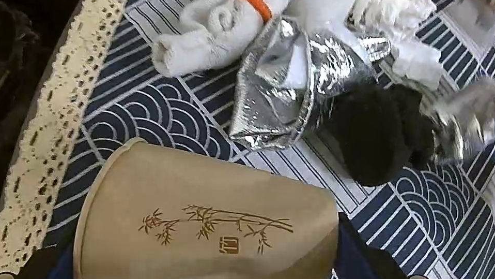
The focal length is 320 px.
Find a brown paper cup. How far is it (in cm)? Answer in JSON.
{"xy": [202, 227], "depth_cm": 10.1}
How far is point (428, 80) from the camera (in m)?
0.24
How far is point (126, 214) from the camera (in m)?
0.10
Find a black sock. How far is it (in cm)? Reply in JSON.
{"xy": [383, 134], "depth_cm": 16.5}
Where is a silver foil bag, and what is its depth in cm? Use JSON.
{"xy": [285, 92], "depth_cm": 17.4}
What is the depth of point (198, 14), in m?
0.20
